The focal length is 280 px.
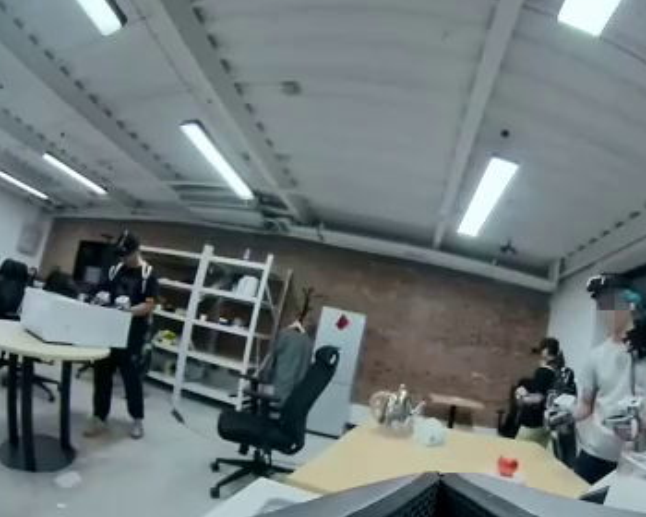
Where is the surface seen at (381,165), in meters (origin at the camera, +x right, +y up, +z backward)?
(0.519, 0.923, -2.780)

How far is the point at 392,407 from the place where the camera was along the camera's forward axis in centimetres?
109.5

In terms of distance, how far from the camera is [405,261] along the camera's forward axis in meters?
3.869

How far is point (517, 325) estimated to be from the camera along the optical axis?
3.127 meters

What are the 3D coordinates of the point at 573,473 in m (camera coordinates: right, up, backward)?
(0.916, -0.814, -0.564)

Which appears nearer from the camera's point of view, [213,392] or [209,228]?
[213,392]

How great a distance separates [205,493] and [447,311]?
3309mm

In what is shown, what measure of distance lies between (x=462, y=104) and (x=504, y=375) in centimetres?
325.2

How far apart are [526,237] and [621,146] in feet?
5.747

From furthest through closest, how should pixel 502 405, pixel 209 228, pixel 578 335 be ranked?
pixel 209 228
pixel 502 405
pixel 578 335

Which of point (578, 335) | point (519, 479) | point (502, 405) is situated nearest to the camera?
point (519, 479)

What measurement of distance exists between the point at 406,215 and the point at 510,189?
4.614 ft

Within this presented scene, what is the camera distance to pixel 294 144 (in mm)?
2939

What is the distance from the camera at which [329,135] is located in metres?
2.647

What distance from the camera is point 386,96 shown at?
2002 mm

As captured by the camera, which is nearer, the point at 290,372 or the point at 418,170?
the point at 418,170

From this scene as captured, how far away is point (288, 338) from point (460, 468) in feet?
8.968

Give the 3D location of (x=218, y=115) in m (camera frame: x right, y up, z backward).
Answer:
(-0.990, 1.298, -2.680)

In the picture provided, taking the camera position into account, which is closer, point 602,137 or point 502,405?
point 602,137

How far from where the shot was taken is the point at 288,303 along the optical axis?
4.093 meters

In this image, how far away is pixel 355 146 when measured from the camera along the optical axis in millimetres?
2661

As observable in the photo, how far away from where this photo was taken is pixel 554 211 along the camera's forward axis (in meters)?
2.216

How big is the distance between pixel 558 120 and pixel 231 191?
12.142 feet
